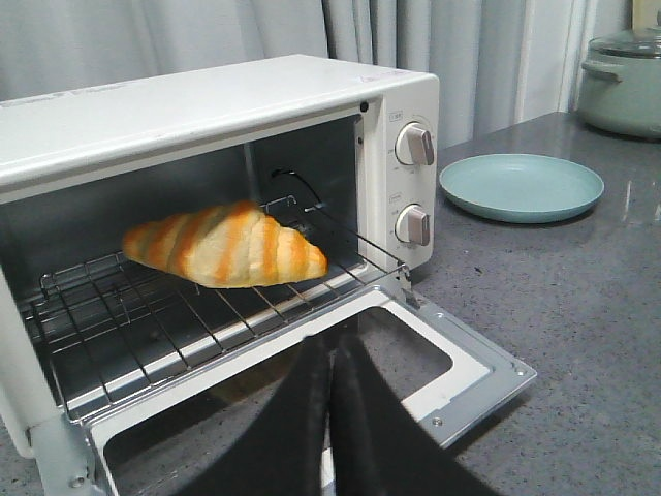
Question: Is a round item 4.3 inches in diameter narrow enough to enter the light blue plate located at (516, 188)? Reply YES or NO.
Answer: YES

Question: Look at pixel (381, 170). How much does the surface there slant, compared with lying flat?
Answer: 87°

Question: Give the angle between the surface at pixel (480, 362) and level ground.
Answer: 3°

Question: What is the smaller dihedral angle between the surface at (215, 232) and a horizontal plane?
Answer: 28°

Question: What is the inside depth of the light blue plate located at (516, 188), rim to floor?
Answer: 0.7 inches

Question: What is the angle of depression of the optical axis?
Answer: 29°

